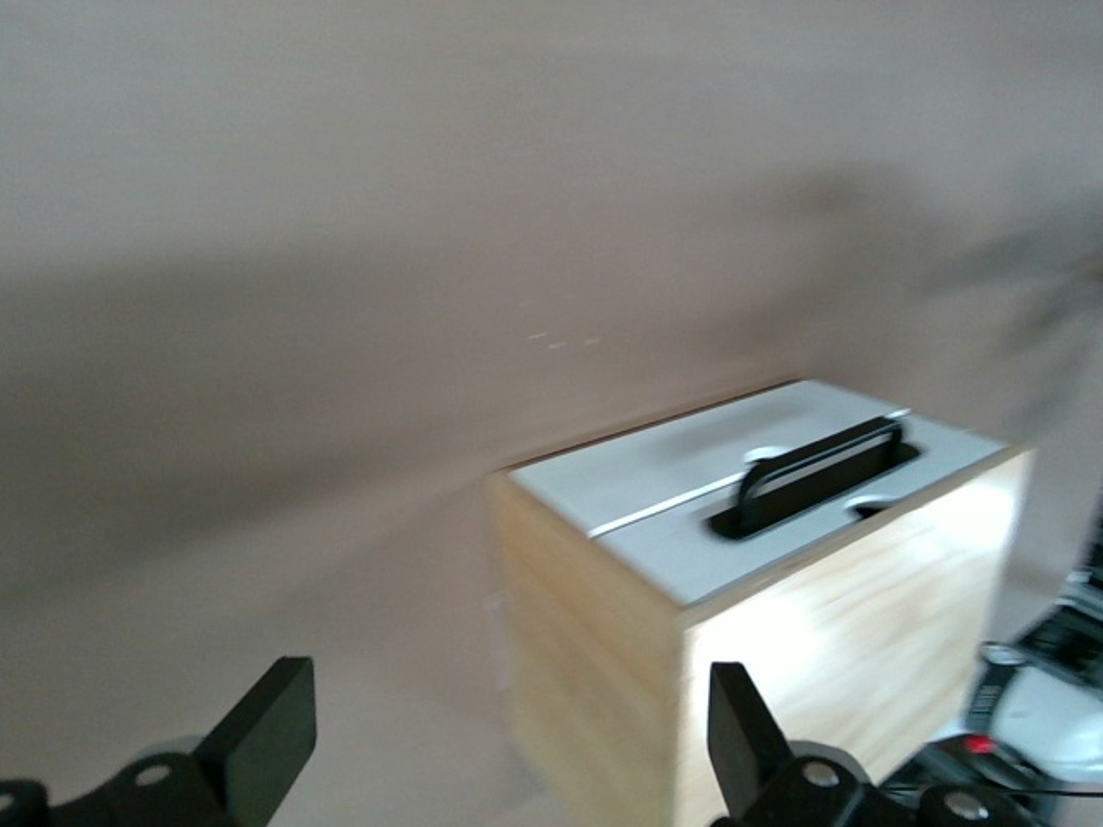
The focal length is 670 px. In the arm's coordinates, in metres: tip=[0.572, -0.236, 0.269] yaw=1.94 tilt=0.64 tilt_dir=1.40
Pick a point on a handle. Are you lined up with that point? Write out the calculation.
Handle: pixel (783, 486)
Going straight down, the gripper lands at: (276, 377)
Gap right in the image ≈ 0.246 m
Gap up in the image ≈ -0.076 m
Image right, in the arm's axes = (cos(yaw), sin(yaw)) = (cos(1.94), sin(1.94)) = (-0.361, 0.933)
Image up, in the arm's axes = (-sin(yaw), cos(yaw)) = (-0.933, -0.361)
Move = gap right × image right + gap up × image up = 0.246 × (-0.361, 0.933) + (-0.076) × (-0.933, -0.361) = (-0.018, 0.257) m
Target = tip + move = (0.572, -0.236) + (-0.018, 0.257) = (0.554, 0.021) m
Distance to move = √((-0.018)² + 0.257²) = 0.258 m
Lined up (within 0.02 m)? 0.258 ≥ 0.02, so no
